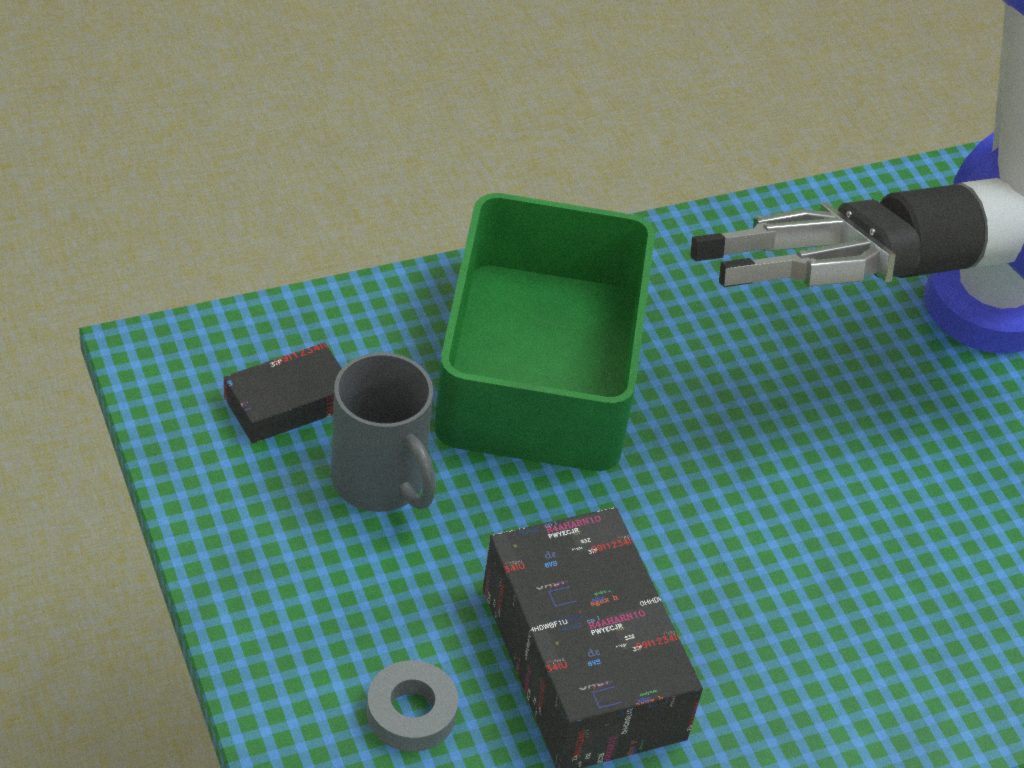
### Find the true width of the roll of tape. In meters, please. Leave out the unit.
0.06

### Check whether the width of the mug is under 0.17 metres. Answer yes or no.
yes

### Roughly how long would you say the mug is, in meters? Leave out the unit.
0.12

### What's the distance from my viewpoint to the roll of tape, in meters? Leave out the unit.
1.44

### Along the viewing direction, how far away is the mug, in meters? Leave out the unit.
1.53

